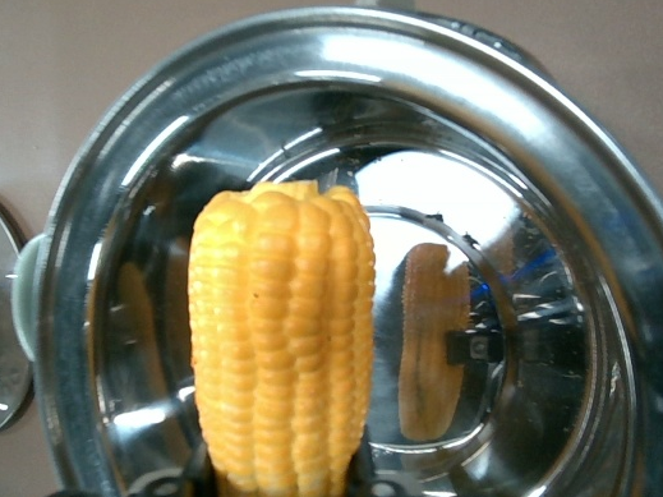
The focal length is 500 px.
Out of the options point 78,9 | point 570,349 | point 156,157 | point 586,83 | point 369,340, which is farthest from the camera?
point 78,9

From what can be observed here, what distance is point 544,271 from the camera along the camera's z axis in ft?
0.71

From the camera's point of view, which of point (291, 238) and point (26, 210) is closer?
point (291, 238)

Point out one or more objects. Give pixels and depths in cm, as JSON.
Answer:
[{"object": "corn", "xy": [281, 346], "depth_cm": 11.1}]

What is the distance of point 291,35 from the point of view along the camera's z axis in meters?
0.15

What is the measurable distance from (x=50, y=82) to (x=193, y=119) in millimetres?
305

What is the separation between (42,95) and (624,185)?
0.44m

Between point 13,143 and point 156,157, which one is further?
point 13,143

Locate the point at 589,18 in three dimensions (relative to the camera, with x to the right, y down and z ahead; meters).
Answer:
(0.120, -0.107, 0.236)

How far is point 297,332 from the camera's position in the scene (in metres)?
0.11

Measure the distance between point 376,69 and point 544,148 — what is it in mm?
53

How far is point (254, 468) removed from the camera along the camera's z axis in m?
0.12

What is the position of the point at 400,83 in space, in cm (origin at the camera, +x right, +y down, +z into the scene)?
(2.0, -4.7, 14.4)

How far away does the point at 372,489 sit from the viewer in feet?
0.37

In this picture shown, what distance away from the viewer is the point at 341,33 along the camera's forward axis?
0.15m

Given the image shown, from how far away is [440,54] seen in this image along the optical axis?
5.32 inches

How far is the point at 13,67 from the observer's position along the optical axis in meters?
0.43

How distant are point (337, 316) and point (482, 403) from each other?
0.15m
